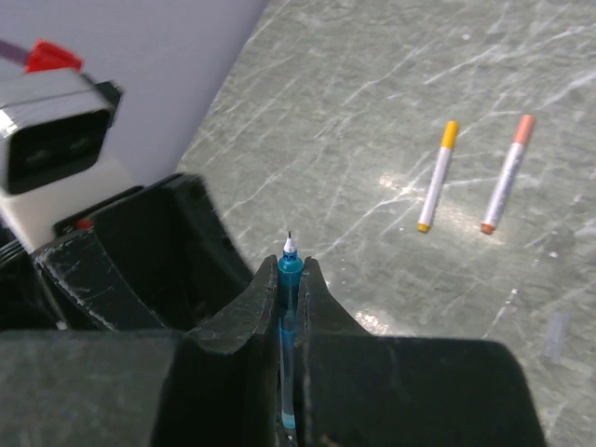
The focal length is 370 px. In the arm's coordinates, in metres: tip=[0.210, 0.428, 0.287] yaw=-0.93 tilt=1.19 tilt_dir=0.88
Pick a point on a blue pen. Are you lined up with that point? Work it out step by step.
Blue pen: pixel (291, 265)
Spot straight below the gripper: (435, 297)
Error right in the picture ≈ 0.011 m, ignoring height (the point only appears left of the landing spot because of the viewpoint)
Error up in the picture ≈ -0.002 m
Picture right, in the arm's axes = (cos(yaw), sin(yaw)) = (cos(-0.93), sin(-0.93)) = (0.598, -0.802)
Picture up, in the arm's axes = (-sin(yaw), cos(yaw)) = (0.802, 0.598)
Move = error right · picture right + error up · picture up = 0.011 · (0.598, -0.802) + (-0.002) · (0.802, 0.598) = (0.005, -0.010) m
Goal = tip + move = (0.210, 0.428) + (0.005, -0.010) = (0.215, 0.418) m
Distance to move = √(0.005² + (-0.010)²) = 0.011 m
Lined up (within 0.02 m)? 0.011 < 0.02, so yes
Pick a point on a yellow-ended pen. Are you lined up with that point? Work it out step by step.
Yellow-ended pen: pixel (448, 144)
Spot straight below the gripper: (435, 297)
Error right in the picture ≈ 0.028 m
Error up in the picture ≈ 0.160 m
Picture right, in the arm's axes = (cos(yaw), sin(yaw)) = (cos(-0.93), sin(-0.93)) = (0.598, -0.802)
Picture up, in the arm's axes = (-sin(yaw), cos(yaw)) = (0.802, 0.598)
Move = error right · picture right + error up · picture up = 0.028 · (0.598, -0.802) + 0.160 · (0.802, 0.598) = (0.145, 0.073) m
Goal = tip + move = (0.210, 0.428) + (0.145, 0.073) = (0.355, 0.501) m
Distance to move = √(0.145² + 0.073²) = 0.162 m
Lined up (within 0.02 m)? 0.162 ≥ 0.02, so no
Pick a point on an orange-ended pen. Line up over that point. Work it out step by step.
Orange-ended pen: pixel (514, 158)
Spot straight below the gripper: (435, 297)
Error right in the picture ≈ 0.087 m
Error up in the picture ≈ 0.132 m
Picture right, in the arm's axes = (cos(yaw), sin(yaw)) = (cos(-0.93), sin(-0.93)) = (0.598, -0.802)
Picture up, in the arm's axes = (-sin(yaw), cos(yaw)) = (0.802, 0.598)
Move = error right · picture right + error up · picture up = 0.087 · (0.598, -0.802) + 0.132 · (0.802, 0.598) = (0.158, 0.009) m
Goal = tip + move = (0.210, 0.428) + (0.158, 0.009) = (0.368, 0.437) m
Distance to move = √(0.158² + 0.009²) = 0.158 m
Lined up to begin with (within 0.02 m)? 0.158 ≥ 0.02, so no
